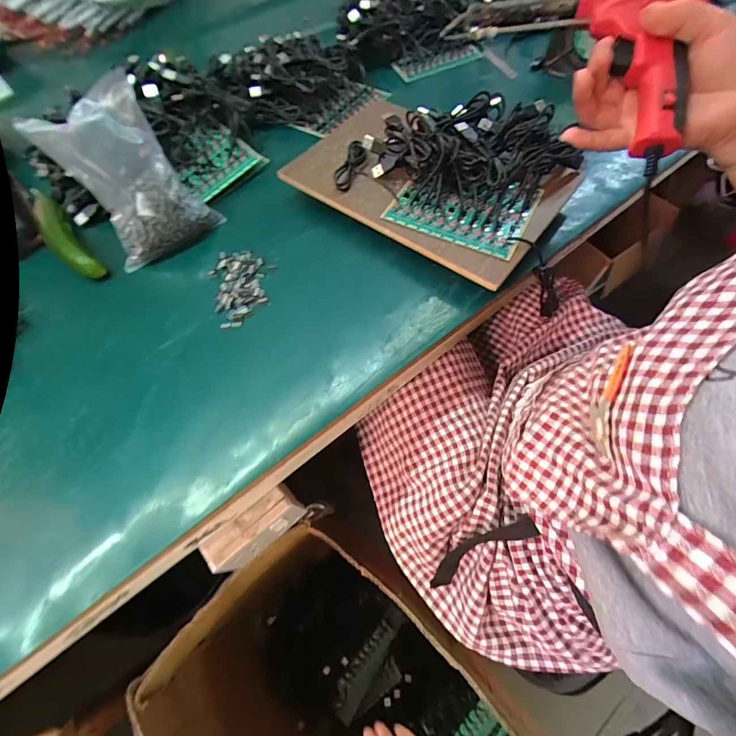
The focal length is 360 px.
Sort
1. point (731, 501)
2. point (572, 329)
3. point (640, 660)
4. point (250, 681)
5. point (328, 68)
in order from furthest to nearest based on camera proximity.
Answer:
point (250, 681), point (328, 68), point (572, 329), point (640, 660), point (731, 501)

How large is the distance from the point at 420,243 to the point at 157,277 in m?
0.298

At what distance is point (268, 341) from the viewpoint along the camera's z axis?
0.381 meters

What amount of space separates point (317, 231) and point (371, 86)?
12.44 inches

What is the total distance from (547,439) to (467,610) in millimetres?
208

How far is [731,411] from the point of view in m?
0.153

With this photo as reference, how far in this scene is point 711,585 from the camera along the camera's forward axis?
13.7 centimetres

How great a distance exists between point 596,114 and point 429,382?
0.925 feet

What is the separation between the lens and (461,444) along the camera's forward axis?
0.387 meters

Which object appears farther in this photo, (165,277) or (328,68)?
(328,68)

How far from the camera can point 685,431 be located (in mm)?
163

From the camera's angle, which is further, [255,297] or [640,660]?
[255,297]

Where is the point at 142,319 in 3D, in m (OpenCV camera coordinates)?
(-0.237, -0.051, 0.382)

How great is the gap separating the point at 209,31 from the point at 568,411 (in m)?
0.955

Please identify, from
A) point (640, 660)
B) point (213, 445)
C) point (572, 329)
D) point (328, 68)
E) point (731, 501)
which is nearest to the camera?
point (731, 501)

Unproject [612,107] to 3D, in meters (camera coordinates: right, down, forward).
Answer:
(0.208, -0.221, 0.308)

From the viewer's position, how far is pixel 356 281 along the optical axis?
1.332ft

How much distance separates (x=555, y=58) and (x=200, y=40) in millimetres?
676

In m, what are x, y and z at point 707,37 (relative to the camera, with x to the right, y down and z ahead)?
(0.250, -0.243, 0.267)

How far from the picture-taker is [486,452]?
1.232 feet

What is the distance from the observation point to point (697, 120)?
282 millimetres

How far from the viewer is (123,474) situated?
330 mm

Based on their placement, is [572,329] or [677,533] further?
[572,329]
